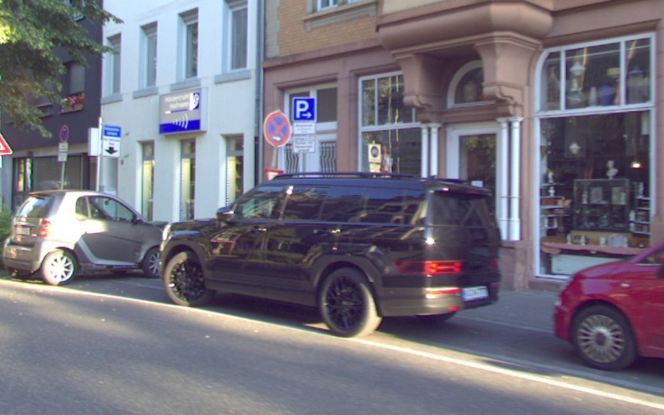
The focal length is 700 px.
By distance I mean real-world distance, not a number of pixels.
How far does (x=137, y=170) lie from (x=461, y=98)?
1152 cm

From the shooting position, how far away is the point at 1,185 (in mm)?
28907

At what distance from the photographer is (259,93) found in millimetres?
16440

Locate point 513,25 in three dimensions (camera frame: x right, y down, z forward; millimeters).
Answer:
(2764, -2699, 10609)

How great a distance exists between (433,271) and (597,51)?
19.8 ft

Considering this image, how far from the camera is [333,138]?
15170 millimetres

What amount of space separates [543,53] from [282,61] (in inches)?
252

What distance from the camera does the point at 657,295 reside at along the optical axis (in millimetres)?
6087

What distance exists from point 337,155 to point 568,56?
16.6ft

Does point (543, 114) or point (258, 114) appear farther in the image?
point (258, 114)

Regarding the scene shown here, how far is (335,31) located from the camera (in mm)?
14726

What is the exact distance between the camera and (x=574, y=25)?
10.9 meters

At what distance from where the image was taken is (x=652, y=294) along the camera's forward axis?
611 centimetres

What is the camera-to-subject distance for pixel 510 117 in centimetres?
1137

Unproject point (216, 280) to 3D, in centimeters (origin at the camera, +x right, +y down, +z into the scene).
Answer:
(-146, 88, 890)

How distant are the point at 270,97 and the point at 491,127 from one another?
20.0 ft

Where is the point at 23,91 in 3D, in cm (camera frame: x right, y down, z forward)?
(-700, -257, 1579)

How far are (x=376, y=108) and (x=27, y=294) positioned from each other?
312 inches

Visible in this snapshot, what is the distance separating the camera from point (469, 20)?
1077cm

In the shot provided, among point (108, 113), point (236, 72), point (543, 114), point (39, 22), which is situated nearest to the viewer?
point (543, 114)

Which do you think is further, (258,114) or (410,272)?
(258,114)

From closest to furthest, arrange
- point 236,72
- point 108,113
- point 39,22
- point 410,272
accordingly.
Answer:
point 410,272 → point 39,22 → point 236,72 → point 108,113

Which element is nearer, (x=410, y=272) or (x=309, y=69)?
(x=410, y=272)
